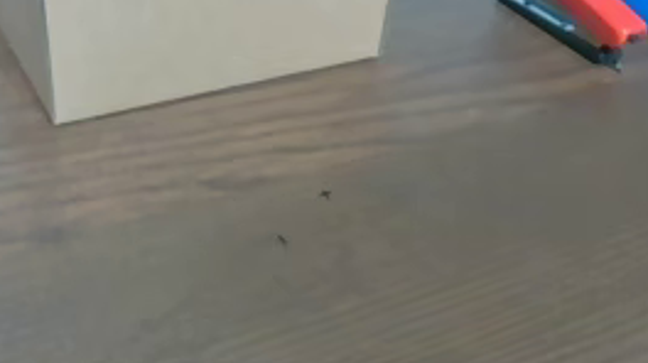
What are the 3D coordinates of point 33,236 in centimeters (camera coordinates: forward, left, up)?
(32.0, 12.1, -2.3)

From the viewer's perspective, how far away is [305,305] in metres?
0.312

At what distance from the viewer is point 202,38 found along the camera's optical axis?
394 millimetres

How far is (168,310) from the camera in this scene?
30.0 cm

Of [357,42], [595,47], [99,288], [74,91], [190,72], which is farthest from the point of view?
[595,47]

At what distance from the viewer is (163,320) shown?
0.296 m

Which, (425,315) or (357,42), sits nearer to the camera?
(425,315)

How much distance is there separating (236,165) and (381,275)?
91 millimetres

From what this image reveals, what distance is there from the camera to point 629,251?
0.366m

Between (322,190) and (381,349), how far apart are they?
94 millimetres

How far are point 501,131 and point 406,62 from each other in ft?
0.246

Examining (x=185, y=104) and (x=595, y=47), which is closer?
(x=185, y=104)

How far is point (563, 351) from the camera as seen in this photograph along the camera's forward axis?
313 millimetres

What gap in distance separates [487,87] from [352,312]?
0.198 metres

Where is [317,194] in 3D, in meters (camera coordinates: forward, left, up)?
(0.366, 0.004, -0.007)

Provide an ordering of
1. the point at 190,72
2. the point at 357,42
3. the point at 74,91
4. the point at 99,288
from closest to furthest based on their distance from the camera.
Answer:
the point at 99,288 < the point at 74,91 < the point at 190,72 < the point at 357,42

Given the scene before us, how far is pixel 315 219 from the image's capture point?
353 millimetres

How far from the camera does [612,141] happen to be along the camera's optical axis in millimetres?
435

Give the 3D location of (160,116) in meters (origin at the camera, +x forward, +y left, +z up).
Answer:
(0.398, 0.083, 0.032)

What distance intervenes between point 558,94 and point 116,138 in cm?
24.5

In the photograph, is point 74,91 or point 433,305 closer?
point 433,305

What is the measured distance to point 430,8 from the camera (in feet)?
1.732

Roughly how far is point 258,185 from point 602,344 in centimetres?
15.9
